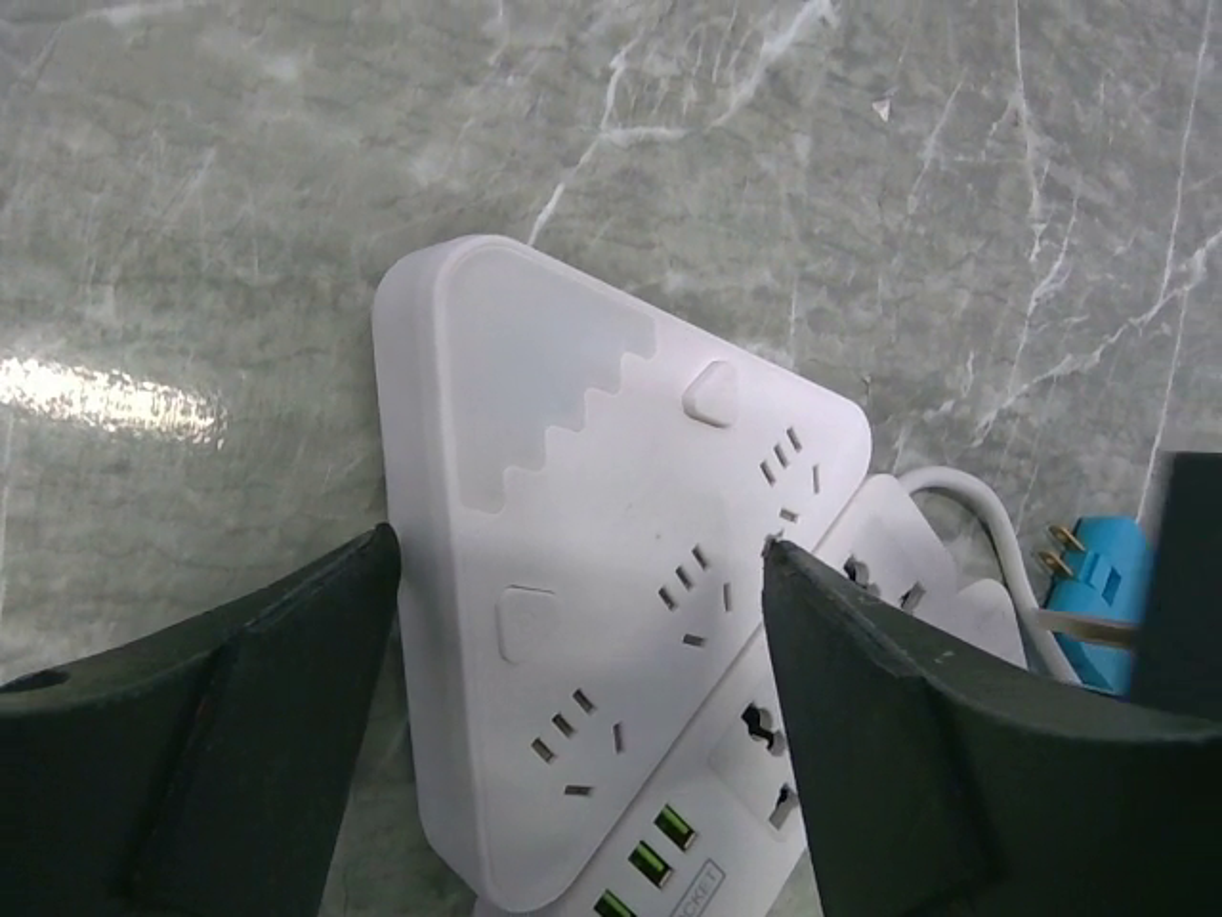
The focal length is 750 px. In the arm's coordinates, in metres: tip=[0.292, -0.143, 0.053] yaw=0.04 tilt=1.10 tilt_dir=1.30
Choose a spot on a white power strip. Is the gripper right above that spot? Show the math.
White power strip: at (596, 463)
Where the gripper would land: (577, 552)
Gap right in the image: about 0.004 m
Gap up in the image: about 0.018 m
Image right, in the arm's axes = (cos(yaw), sin(yaw)) = (cos(0.04), sin(0.04)) = (0.999, 0.040)
Image up, in the arm's axes = (-sin(yaw), cos(yaw)) = (-0.040, 0.999)
Move = gap right * image right + gap up * image up = 0.004 * (0.999, 0.040) + 0.018 * (-0.040, 0.999) = (0.003, 0.018) m
Target = tip + move = (0.292, -0.143) + (0.003, 0.018) = (0.295, -0.125) m
Length of the move = sqrt(0.003^2 + 0.018^2) = 0.018 m
Lined up (within 0.02 m)? 0.018 < 0.02, so yes
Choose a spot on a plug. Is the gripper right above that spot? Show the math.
Plug: at (1100, 564)
Where the gripper would land: (577, 552)
Gap right in the image: about 0.242 m
Gap up in the image: about -0.002 m
Image right, in the arm's axes = (cos(yaw), sin(yaw)) = (cos(0.04), sin(0.04)) = (0.999, 0.040)
Image up, in the arm's axes = (-sin(yaw), cos(yaw)) = (-0.040, 0.999)
Move = gap right * image right + gap up * image up = 0.242 * (0.999, 0.040) + (-0.002) * (-0.040, 0.999) = (0.242, 0.008) m
Target = tip + move = (0.292, -0.143) + (0.242, 0.008) = (0.534, -0.135) m
Length of the move = sqrt(0.242^2 + 0.008^2) = 0.242 m
Lined up (within 0.02 m)? 0.242 >= 0.02, so no
